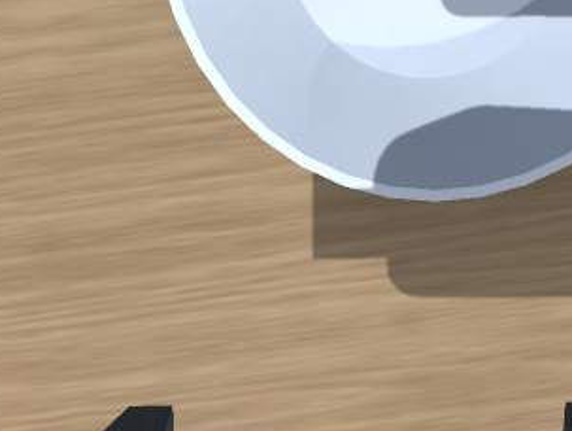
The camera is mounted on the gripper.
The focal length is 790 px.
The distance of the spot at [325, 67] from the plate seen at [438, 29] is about 3 centimeters.
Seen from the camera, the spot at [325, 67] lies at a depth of 22 centimeters.
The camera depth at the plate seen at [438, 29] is 22 centimeters.
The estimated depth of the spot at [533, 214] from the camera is 23 centimeters.
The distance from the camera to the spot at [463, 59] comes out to 22 centimeters.
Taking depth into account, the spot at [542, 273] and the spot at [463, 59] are 7 centimeters apart.
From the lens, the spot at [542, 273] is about 24 centimeters away.
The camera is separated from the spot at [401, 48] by 22 centimeters.
